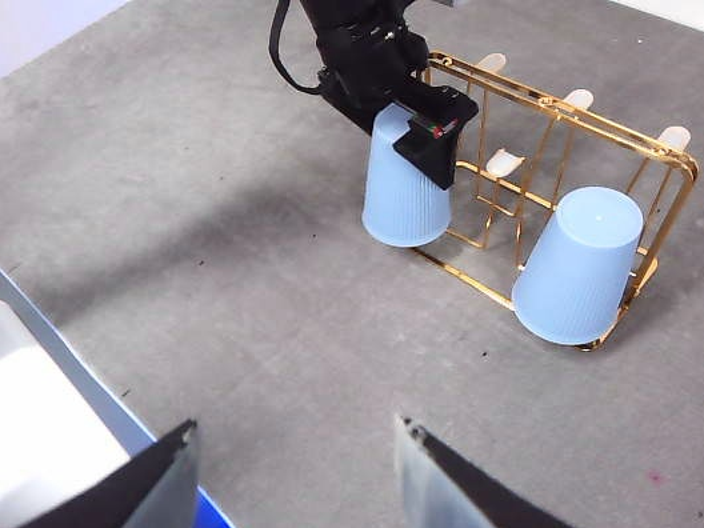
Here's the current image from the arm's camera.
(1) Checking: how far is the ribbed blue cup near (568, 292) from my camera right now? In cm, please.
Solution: 44.2 cm
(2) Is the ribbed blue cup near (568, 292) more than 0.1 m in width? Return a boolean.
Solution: False
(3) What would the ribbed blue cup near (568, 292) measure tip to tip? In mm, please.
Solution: 125 mm
